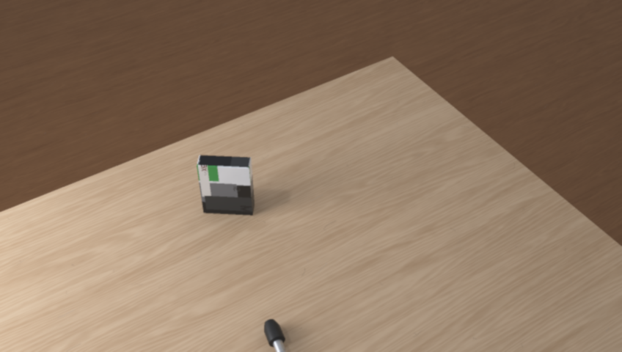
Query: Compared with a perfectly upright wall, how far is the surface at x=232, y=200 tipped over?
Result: 0 degrees.
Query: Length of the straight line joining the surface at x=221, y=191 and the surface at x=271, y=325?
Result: 15.4 cm.
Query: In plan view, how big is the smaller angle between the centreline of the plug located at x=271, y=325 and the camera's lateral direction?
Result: 70 degrees.
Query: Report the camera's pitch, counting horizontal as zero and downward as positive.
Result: 45 degrees.
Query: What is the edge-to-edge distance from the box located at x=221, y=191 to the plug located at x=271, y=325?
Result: 13.3 cm.
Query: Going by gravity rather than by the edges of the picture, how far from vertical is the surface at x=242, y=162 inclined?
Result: 90 degrees.
